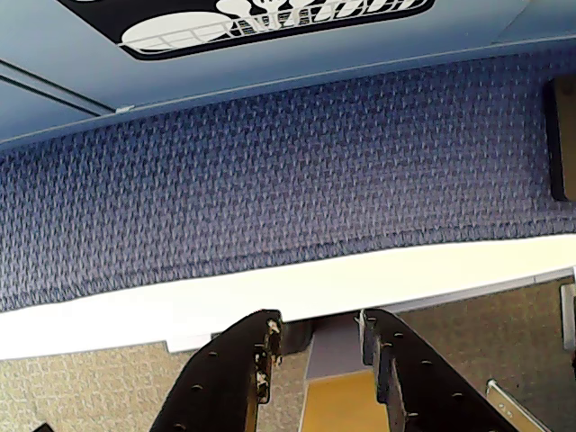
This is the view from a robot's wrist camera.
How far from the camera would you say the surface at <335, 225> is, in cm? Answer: Seen from the camera, the surface at <335, 225> lies at a depth of 24.9 centimeters.
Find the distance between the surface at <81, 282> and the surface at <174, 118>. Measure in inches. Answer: Measured in 3D, the distance from the surface at <81, 282> to the surface at <174, 118> is 3.3 inches.
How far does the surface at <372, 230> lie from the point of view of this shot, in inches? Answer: The camera is separated from the surface at <372, 230> by 9.8 inches.
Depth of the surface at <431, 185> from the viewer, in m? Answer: The z-distance from the camera to the surface at <431, 185> is 0.246 meters.
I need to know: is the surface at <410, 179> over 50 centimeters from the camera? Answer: No.
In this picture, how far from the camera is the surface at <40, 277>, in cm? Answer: The distance between the lens and the surface at <40, 277> is 25.4 centimeters.
